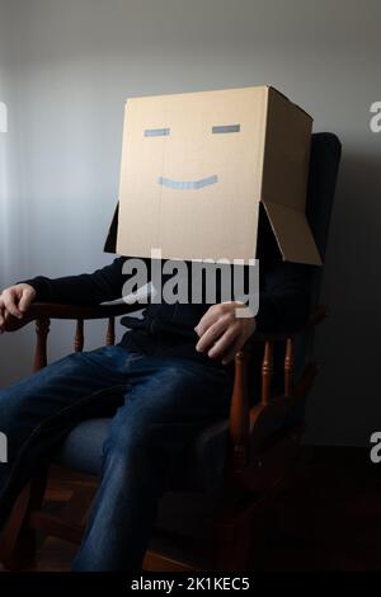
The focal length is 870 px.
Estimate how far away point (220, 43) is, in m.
3.215
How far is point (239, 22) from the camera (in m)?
3.190
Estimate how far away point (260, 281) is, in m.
2.504
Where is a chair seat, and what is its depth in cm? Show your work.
Position in the image: (189, 461)
Endpoints: (60, 446), (224, 460)
Size in pixels = sqrt((224 - 60)**2 + (460 - 446)**2) = 165 px
Real size ~ 41.5 cm
Distance from the camera = focal length * real size / size in pixels = 870 * 41.5 / 165 = 218.8 cm
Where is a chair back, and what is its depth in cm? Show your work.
Position in the image: (320, 219)
Endpoints: (297, 376), (328, 132)
Size in pixels = sqrt((328 - 297)**2 + (376 - 132)**2) = 246 px
Real size ~ 76.9 cm
Distance from the camera = focal length * real size / size in pixels = 870 * 76.9 / 246 = 272.0 cm
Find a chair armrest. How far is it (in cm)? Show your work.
Position in the image: (266, 404)
Endpoints: (231, 468), (320, 305)
Size in pixels = sqrt((320 - 231)**2 + (468 - 305)**2) = 186 px
Real size ~ 47.3 cm
Distance from the camera = focal length * real size / size in pixels = 870 * 47.3 / 186 = 221.2 cm
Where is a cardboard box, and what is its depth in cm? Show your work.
Position in the image: (213, 175)
Endpoints: (120, 193), (307, 158)
Size in pixels = sqrt((307 - 120)**2 + (193 - 158)**2) = 190 px
Real size ~ 54.2 cm
Distance from the camera = focal length * real size / size in pixels = 870 * 54.2 / 190 = 248.2 cm
